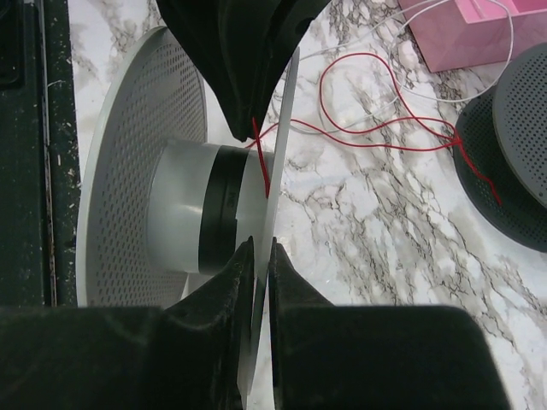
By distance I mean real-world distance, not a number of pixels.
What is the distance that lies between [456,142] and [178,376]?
1.237ft

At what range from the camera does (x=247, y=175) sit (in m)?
0.183

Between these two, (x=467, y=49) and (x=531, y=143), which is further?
(x=467, y=49)

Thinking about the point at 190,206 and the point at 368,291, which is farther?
the point at 368,291

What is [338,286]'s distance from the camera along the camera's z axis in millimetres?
302

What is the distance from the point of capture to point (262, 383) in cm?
27.5

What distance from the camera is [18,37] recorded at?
0.352 meters

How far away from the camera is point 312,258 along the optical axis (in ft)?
1.012

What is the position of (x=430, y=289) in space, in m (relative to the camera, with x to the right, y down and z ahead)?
(0.142, 0.076, 0.307)

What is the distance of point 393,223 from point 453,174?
3.42 inches

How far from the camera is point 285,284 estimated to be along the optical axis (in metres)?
0.098

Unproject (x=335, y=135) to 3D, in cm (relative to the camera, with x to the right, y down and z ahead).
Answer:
(6.2, -7.4, 34.7)

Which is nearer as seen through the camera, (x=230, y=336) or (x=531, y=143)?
(x=230, y=336)

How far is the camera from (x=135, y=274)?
0.160 m

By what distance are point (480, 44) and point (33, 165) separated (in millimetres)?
464

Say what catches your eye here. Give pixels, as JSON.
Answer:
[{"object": "cable", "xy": [378, 146]}, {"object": "black band", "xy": [214, 209]}]

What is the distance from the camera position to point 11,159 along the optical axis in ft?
1.044
